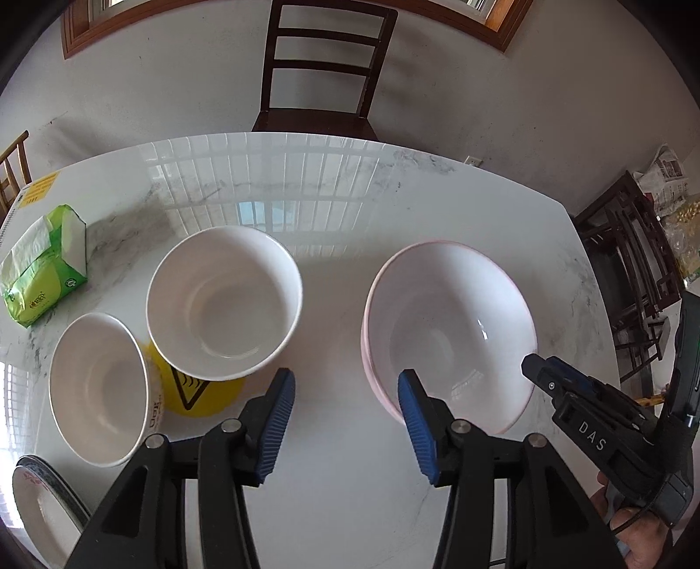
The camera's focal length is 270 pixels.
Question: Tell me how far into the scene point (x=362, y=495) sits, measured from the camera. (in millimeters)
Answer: 187 mm

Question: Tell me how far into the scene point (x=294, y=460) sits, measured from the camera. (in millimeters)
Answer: 190 mm

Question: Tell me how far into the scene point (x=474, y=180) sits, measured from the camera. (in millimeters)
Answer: 385 mm

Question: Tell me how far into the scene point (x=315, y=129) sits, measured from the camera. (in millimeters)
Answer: 659 mm

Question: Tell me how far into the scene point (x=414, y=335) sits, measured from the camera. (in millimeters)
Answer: 232 mm

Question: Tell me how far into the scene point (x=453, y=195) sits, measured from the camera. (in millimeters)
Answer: 353 mm

